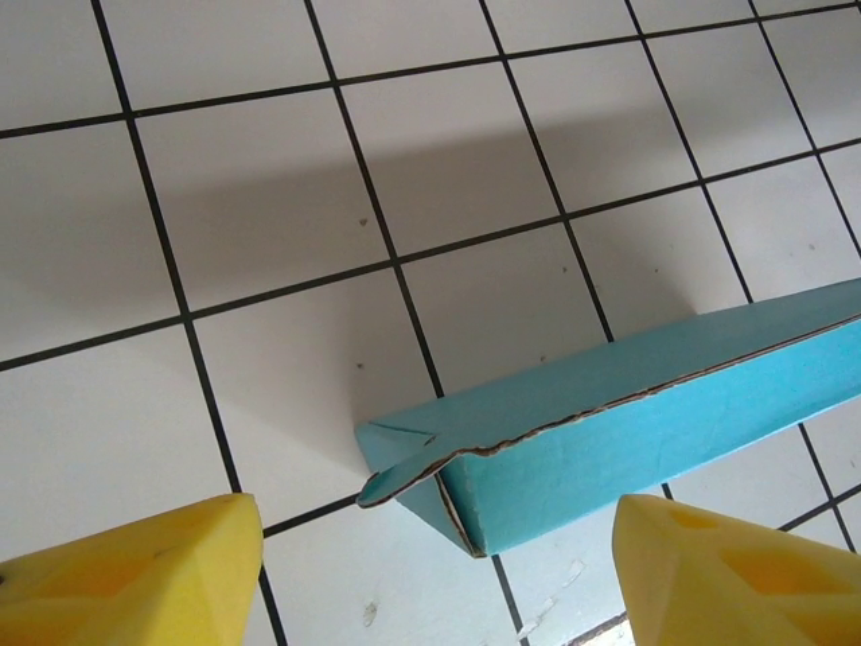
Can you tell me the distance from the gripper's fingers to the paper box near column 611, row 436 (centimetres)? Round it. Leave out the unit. 5
